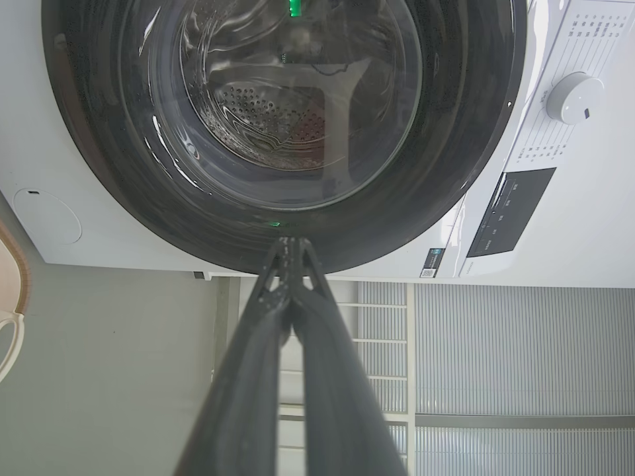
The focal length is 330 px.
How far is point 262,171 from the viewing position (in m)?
0.477

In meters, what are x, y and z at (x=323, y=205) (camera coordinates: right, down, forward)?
(0.008, -0.046, 0.459)

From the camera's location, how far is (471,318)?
1.394 meters

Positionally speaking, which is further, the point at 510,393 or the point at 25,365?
the point at 510,393

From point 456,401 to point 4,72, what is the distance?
166.2 centimetres

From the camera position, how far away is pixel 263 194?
1.548 feet

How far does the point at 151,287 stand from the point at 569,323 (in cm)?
162.5

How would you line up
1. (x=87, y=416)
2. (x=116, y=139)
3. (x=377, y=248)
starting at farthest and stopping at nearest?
(x=87, y=416) → (x=377, y=248) → (x=116, y=139)

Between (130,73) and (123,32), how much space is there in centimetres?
4.1

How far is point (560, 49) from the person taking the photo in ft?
1.201

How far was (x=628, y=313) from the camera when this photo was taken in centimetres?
138.7

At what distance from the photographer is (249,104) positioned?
427 millimetres

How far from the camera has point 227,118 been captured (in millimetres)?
434

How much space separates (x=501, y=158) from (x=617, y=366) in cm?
150.8

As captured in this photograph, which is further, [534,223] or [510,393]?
[510,393]

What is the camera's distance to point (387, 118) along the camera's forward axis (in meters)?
0.400

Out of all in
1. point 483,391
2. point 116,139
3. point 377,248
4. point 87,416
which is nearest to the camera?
point 116,139

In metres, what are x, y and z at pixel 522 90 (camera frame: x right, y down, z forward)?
(0.247, -0.179, 0.393)

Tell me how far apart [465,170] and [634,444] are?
1.763 metres

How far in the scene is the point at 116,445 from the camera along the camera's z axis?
0.779m

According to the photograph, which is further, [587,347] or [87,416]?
[587,347]

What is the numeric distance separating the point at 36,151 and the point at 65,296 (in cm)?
33.2

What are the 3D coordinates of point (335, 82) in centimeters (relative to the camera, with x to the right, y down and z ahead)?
(2.3, -19.5, 40.2)
